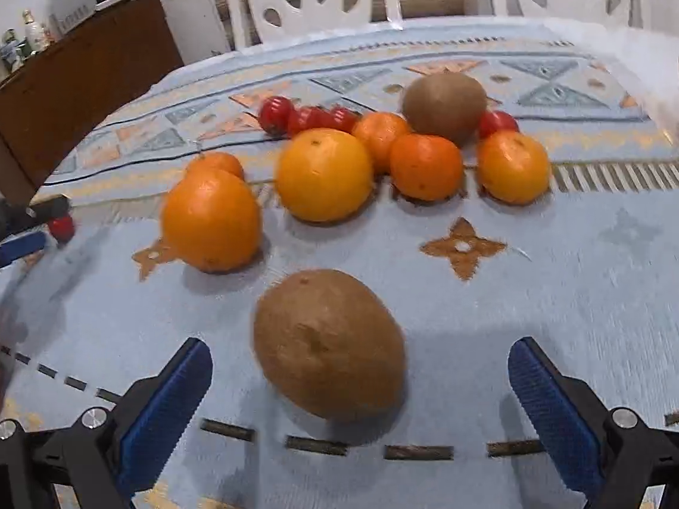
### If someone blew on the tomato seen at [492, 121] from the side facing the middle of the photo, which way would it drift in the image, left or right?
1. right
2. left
1

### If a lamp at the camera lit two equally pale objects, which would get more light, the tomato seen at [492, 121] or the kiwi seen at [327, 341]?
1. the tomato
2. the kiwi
2

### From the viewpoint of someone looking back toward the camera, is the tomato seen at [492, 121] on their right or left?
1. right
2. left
2

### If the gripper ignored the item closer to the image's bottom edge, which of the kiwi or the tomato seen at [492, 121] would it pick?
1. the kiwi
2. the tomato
2

